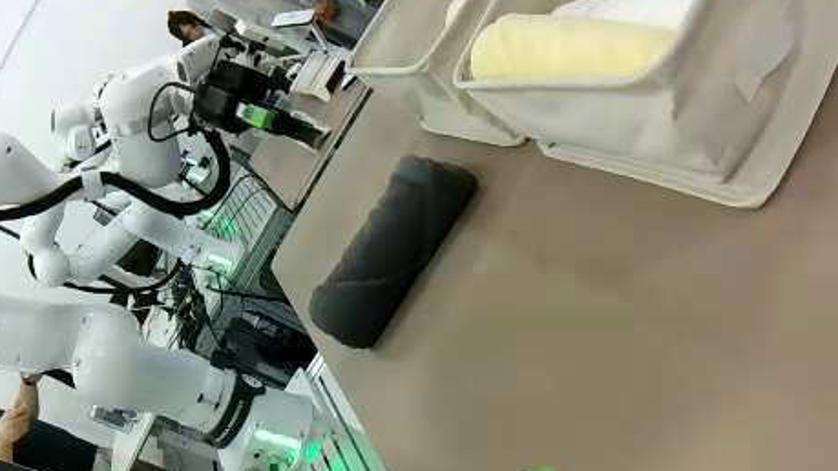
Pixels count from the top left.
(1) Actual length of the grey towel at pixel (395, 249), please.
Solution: Approx. 21.3 centimeters.
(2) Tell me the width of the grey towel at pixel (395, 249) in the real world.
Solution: Approx. 8.1 centimeters.
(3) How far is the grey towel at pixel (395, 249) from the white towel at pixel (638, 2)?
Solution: Approx. 33.6 centimeters.
